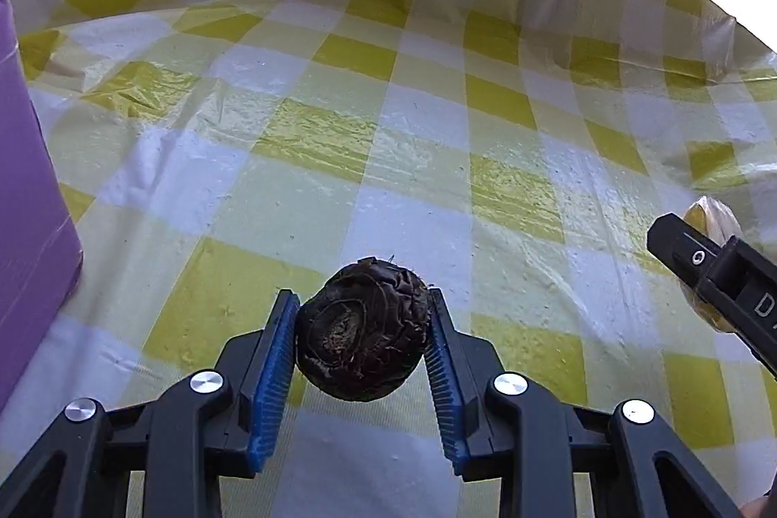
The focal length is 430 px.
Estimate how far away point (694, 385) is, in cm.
15.9
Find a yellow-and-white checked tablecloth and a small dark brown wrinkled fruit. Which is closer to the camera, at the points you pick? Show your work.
Yellow-and-white checked tablecloth: at (361, 127), depth ≈ 24.4 cm
Small dark brown wrinkled fruit: at (362, 329), depth ≈ 10.4 cm
Comparison: 10.4 < 24.4
Closer: small dark brown wrinkled fruit
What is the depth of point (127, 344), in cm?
12.5
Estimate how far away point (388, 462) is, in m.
0.12
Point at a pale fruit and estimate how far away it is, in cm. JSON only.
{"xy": [711, 220], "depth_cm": 13.2}
